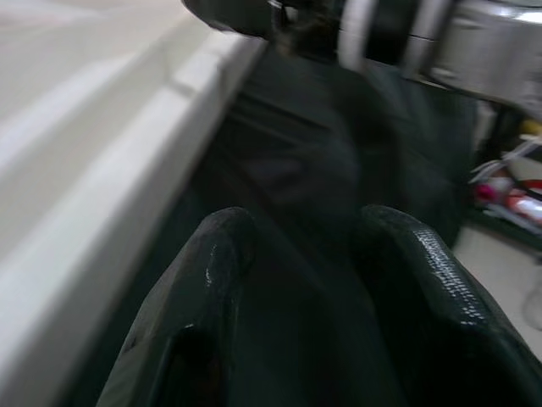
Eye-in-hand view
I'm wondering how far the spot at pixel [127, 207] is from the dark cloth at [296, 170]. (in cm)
10.1 centimeters

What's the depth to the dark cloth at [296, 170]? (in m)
0.213 meters

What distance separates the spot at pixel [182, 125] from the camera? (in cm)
20.7 centimeters

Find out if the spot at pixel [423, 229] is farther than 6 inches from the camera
No

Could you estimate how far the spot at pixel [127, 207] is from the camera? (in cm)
15.9 centimeters

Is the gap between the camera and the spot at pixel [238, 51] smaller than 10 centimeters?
No

